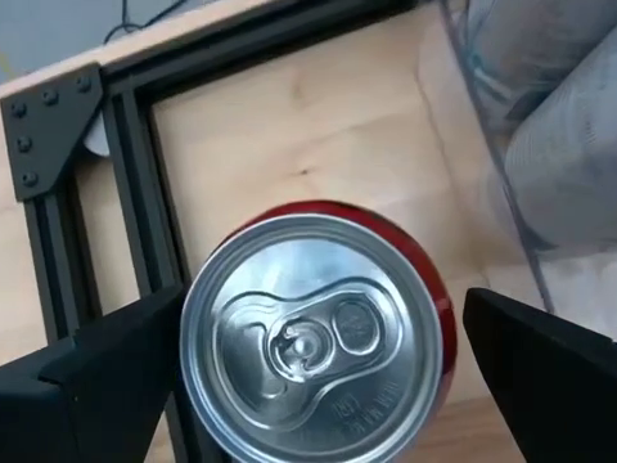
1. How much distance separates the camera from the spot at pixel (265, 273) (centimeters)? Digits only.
9.1
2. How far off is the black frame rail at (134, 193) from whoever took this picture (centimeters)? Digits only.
21.1
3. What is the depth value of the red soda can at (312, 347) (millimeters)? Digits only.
87
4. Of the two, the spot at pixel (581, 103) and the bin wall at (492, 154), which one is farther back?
bin wall at (492, 154)
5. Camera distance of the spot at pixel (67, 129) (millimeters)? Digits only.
213
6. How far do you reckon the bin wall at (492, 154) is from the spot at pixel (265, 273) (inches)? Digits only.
6.2
